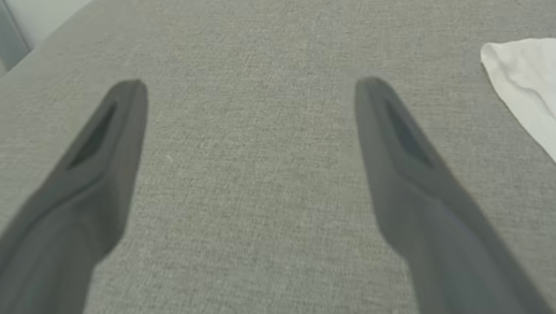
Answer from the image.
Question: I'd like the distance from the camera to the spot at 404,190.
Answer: 0.081 m, roughly.

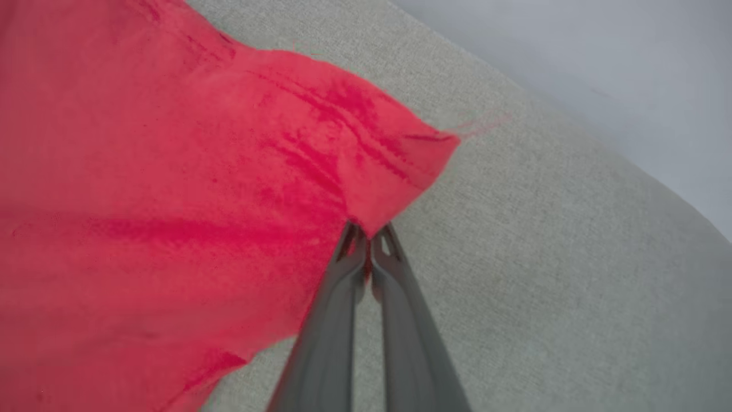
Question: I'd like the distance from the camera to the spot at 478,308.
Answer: 0.177 m, roughly.

